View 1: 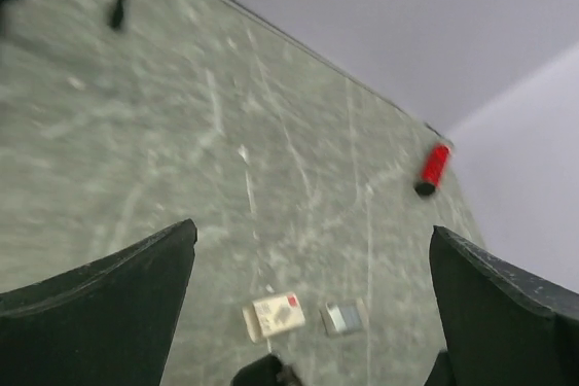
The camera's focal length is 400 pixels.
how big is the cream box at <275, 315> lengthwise Roughly 0.05 m.
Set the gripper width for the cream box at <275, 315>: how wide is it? I'd estimate 0.03 m.
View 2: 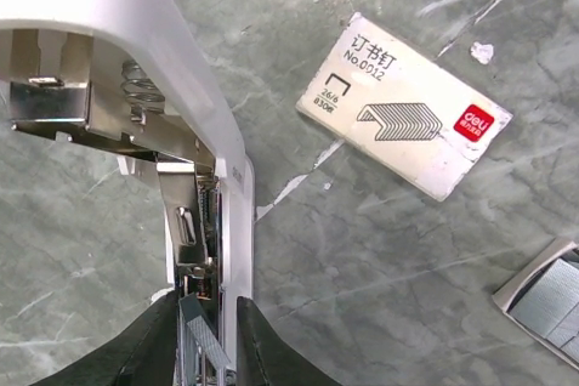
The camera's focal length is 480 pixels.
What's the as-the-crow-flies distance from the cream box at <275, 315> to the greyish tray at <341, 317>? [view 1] That's roughly 0.09 m.
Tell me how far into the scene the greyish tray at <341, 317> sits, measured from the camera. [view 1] I'd say 0.42 m.
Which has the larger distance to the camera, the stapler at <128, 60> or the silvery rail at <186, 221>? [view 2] I'd go with the silvery rail.
